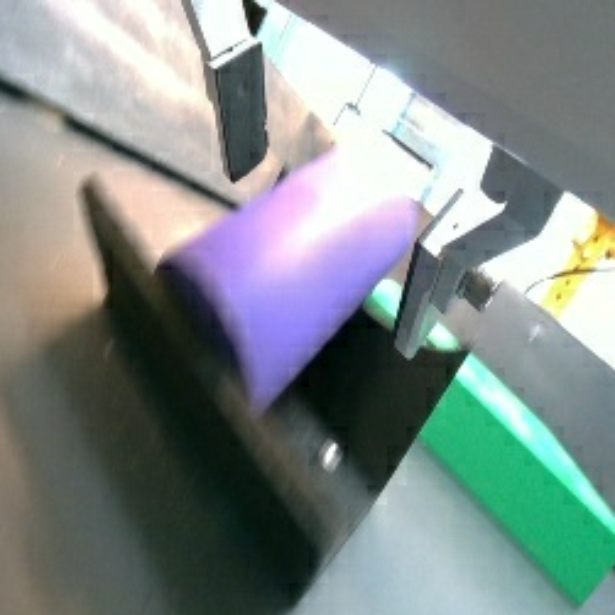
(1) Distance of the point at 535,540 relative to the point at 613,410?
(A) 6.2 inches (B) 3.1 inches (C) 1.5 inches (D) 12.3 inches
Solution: (D) 12.3 inches
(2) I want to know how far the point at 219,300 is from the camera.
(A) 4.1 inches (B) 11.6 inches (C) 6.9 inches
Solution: (A) 4.1 inches
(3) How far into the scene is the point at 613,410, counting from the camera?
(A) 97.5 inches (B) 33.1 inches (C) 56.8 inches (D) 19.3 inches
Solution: (D) 19.3 inches
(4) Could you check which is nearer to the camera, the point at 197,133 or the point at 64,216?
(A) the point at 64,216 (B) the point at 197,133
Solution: (A) the point at 64,216
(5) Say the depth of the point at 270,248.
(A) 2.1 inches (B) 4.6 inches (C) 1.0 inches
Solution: (B) 4.6 inches
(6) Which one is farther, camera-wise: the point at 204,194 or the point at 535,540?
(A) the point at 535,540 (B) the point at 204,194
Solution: (B) the point at 204,194
